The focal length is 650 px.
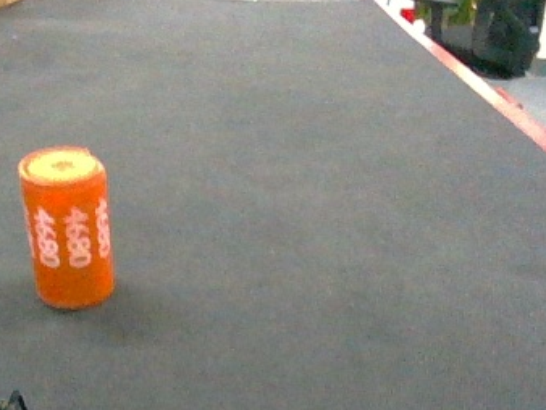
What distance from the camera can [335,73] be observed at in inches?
36.01

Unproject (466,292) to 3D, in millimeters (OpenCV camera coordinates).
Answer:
(118, 55, 408)

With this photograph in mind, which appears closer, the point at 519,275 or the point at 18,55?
the point at 519,275

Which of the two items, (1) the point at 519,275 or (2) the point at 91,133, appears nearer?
(1) the point at 519,275

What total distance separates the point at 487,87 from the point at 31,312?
700 mm

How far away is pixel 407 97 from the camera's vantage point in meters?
0.83

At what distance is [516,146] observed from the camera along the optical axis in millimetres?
680

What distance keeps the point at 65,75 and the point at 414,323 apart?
622 millimetres

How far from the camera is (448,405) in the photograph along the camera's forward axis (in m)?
0.31

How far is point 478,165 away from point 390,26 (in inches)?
26.23

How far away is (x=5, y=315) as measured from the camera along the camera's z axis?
347 mm

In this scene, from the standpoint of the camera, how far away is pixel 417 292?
40.4cm

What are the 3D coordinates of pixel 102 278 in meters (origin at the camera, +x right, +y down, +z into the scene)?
(-0.097, 0.042, 0.361)

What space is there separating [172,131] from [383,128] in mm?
224

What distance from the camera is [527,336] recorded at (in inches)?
14.61

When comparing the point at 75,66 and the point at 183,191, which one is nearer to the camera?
the point at 183,191

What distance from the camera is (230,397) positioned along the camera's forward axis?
30.5cm

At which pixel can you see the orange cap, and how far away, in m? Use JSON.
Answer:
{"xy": [68, 228], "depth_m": 0.333}
